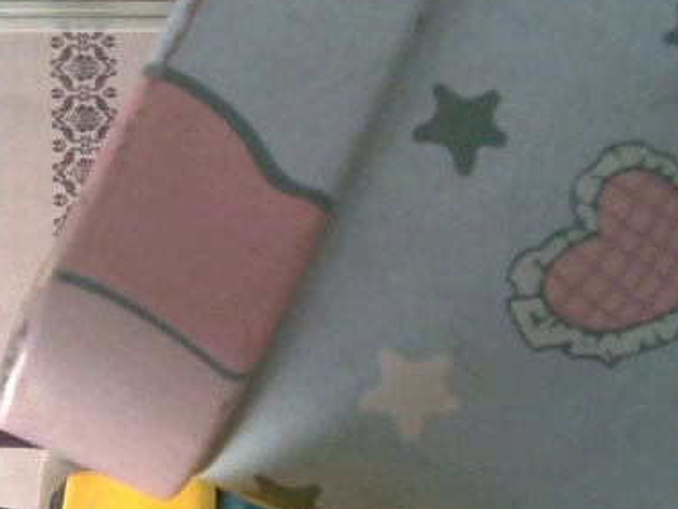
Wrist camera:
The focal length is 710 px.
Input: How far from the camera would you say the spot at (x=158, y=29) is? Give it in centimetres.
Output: 77.8 centimetres
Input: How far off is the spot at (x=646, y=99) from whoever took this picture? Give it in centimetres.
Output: 6.2 centimetres
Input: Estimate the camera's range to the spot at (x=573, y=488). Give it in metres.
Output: 0.063 metres
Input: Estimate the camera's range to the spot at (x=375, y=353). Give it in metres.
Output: 0.061 metres
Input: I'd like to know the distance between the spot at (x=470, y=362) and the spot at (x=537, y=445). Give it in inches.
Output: 0.4 inches
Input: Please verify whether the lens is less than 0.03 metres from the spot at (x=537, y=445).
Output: no
